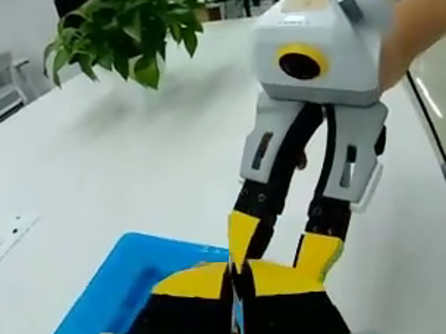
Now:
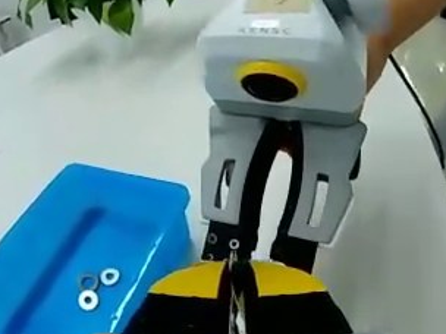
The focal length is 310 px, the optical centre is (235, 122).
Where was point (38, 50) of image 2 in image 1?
[64, 101]
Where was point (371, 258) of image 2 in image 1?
[390, 294]
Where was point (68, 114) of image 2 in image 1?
[107, 173]
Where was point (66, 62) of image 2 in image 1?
[94, 114]
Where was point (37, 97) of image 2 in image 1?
[73, 154]
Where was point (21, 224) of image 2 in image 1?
[90, 289]
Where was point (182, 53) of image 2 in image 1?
[211, 100]
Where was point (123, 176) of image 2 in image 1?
[178, 243]
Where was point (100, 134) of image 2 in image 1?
[142, 193]
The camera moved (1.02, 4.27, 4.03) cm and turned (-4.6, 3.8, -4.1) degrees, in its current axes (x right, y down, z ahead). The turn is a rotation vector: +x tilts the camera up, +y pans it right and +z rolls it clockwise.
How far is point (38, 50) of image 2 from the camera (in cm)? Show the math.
In image 1: (64, 101)
Lens distortion: too large to triangulate
Estimated depth ≈ 81.5 cm
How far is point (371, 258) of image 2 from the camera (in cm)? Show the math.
In image 1: (390, 294)
Lens distortion: too large to triangulate
Estimated depth ≈ 20.8 cm
